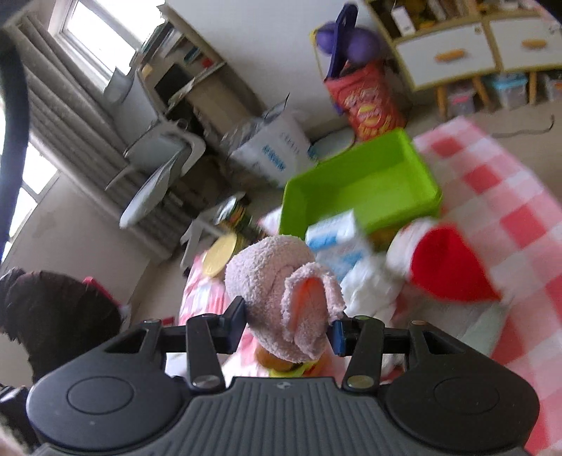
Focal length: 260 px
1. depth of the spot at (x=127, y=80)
Roughly 1.002m from the viewpoint.
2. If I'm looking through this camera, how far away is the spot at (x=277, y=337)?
Around 0.121m.
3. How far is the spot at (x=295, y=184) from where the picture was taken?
It's 0.508m away.
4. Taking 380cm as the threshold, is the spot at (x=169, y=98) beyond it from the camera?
no
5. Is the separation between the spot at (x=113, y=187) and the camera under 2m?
yes
